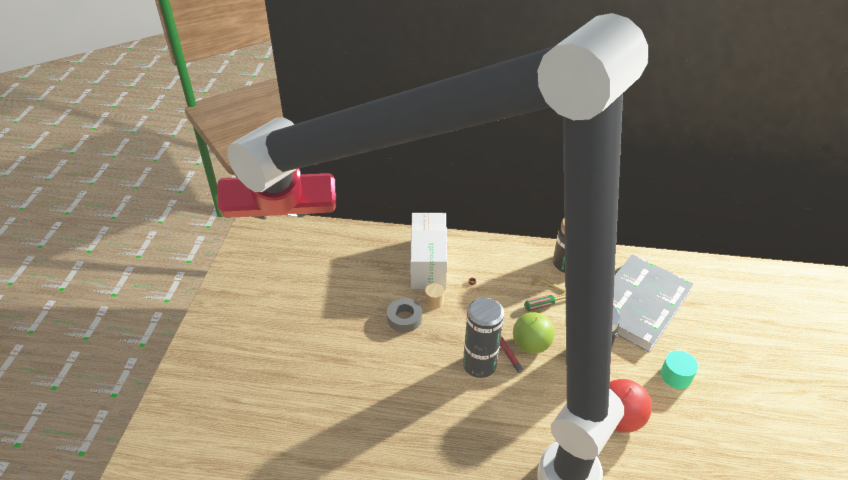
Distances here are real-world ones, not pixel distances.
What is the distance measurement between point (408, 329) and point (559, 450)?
33.3 centimetres

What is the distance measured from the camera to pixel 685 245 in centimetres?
165.3

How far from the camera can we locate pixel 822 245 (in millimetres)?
1597

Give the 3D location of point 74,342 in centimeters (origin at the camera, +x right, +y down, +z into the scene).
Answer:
(-104.3, 30.6, 194.9)

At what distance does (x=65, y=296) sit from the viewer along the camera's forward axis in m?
2.082

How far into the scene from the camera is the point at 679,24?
1276mm

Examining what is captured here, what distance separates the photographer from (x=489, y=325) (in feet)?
3.024

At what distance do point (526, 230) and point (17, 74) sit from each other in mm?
2720

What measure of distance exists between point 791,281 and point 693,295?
19.0cm

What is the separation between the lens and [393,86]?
145.2 cm

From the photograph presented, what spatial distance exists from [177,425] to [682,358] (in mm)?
762

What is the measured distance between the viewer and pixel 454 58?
1.387 metres

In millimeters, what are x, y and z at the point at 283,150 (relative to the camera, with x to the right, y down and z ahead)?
(-153, -97, 710)

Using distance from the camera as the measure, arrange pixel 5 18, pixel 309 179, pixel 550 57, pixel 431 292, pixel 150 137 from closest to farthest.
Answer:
pixel 550 57 → pixel 309 179 → pixel 431 292 → pixel 150 137 → pixel 5 18

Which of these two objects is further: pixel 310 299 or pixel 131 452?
pixel 310 299

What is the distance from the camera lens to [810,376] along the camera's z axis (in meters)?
1.022

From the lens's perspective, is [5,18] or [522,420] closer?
[522,420]
